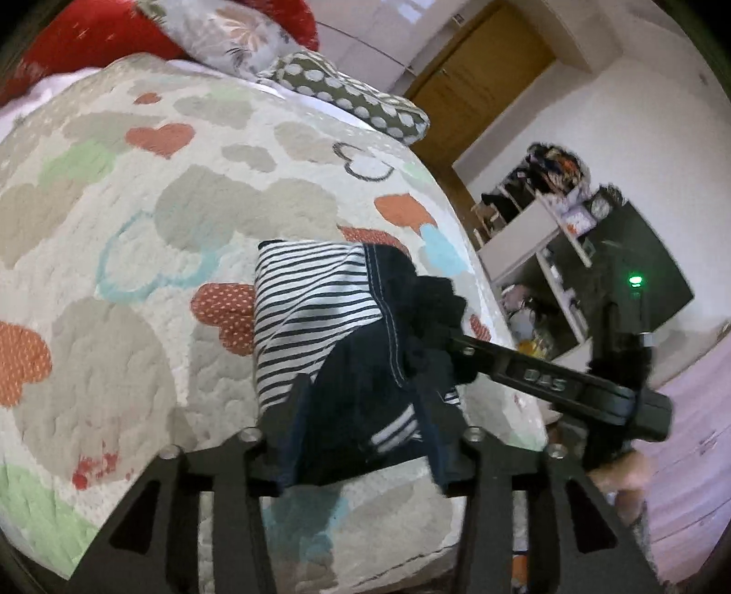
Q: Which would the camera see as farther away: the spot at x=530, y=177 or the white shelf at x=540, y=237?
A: I think the spot at x=530, y=177.
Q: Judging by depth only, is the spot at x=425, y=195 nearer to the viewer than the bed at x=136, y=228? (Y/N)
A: N
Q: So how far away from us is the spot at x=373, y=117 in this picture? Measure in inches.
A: The camera is 23 inches from the spot at x=373, y=117.
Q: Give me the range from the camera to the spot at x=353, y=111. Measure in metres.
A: About 0.58 metres.
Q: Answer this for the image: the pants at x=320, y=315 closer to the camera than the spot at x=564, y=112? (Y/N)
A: Y
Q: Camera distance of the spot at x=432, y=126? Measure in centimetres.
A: The depth is 249 centimetres.
